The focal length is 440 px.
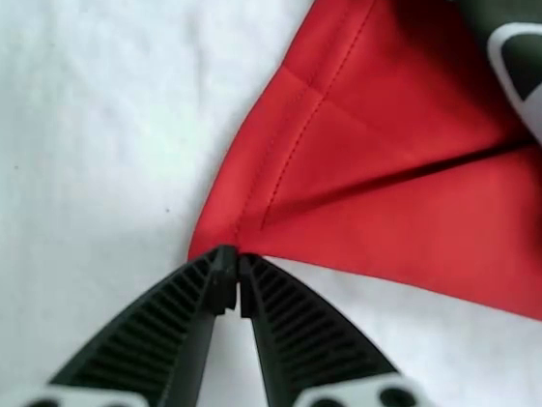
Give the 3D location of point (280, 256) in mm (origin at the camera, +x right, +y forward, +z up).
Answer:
(3, 137, -17)

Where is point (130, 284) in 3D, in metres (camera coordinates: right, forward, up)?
(-0.047, 0.146, -0.027)

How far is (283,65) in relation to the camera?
0.147 metres

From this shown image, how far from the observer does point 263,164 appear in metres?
0.140

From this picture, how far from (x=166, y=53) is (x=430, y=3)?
90 mm

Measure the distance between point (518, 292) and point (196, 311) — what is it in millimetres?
96

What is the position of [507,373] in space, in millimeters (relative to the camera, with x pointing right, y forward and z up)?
(71, 134, -51)

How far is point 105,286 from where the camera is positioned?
14.6cm

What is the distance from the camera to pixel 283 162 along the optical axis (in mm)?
139

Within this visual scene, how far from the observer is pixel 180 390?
3.45 inches

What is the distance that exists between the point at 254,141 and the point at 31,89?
84mm

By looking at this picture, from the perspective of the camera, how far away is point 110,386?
0.266ft

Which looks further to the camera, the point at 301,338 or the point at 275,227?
the point at 275,227

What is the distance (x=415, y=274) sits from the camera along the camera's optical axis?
135 millimetres

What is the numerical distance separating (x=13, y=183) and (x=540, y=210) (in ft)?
0.569

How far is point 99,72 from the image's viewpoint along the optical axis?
0.154 meters

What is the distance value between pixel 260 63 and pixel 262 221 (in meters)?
0.055

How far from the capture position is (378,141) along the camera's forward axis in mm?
139

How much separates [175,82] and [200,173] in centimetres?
3.4

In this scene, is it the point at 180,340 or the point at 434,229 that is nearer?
the point at 180,340

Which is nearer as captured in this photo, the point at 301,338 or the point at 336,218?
the point at 301,338
